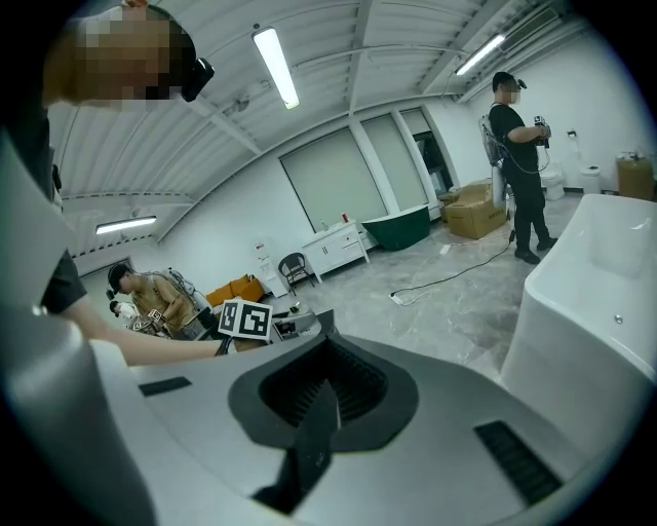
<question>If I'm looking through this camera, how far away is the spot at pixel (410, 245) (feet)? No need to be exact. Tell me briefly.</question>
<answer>The depth is 8ft.</answer>
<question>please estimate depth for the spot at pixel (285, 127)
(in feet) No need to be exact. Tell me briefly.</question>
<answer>That's 8ft.</answer>
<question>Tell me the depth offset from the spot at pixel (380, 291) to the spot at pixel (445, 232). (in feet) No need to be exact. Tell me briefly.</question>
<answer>It's 2ft deeper.</answer>
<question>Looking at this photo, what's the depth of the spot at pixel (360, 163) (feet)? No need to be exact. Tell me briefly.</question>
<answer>About 9ft.</answer>
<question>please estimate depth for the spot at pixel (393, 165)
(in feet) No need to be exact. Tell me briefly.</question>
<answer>9ft.</answer>
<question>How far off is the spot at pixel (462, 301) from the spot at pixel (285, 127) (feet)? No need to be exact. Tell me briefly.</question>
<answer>Just about 12ft.</answer>
